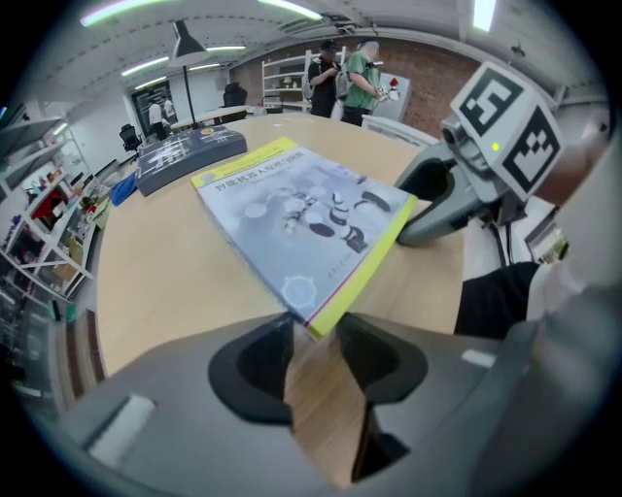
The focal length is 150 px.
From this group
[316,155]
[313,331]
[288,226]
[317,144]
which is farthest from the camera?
[317,144]

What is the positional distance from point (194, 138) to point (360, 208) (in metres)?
0.41

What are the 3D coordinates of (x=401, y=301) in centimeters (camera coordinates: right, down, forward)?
(8.4, 5.7, 12.1)

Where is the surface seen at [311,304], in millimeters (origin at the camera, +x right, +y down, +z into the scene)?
(-1, 42, 92)

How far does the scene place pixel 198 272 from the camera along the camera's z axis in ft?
0.39

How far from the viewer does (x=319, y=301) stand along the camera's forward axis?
0.09 metres

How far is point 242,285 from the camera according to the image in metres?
0.12

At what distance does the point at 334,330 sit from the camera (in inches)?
4.29

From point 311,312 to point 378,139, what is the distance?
2.187 ft

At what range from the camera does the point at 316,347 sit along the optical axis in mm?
102

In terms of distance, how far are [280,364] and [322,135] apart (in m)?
0.55

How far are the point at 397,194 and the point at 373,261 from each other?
104 millimetres

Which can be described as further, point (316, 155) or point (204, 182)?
point (316, 155)

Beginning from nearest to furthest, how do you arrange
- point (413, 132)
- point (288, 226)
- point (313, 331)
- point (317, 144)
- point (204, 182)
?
point (313, 331) < point (288, 226) < point (204, 182) < point (317, 144) < point (413, 132)

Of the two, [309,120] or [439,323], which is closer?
[439,323]

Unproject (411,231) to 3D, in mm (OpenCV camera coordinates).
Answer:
(104, -10, 137)

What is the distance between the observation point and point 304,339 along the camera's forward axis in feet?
0.35

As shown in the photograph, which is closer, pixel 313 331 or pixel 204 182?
pixel 313 331

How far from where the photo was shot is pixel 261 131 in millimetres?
415

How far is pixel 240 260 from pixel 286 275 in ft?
0.18

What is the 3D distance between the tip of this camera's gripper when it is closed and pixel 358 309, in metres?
0.03

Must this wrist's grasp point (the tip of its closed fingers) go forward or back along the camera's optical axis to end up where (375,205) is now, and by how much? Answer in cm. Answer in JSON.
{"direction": "forward", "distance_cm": 4.0}

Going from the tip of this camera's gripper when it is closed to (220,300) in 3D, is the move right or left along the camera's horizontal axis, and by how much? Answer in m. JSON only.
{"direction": "left", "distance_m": 0.086}

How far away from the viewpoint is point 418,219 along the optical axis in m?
0.13

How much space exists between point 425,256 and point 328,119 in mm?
843

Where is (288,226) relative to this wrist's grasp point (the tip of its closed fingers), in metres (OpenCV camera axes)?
(-0.030, -0.066, 0.017)

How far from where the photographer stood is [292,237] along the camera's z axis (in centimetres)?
12.0
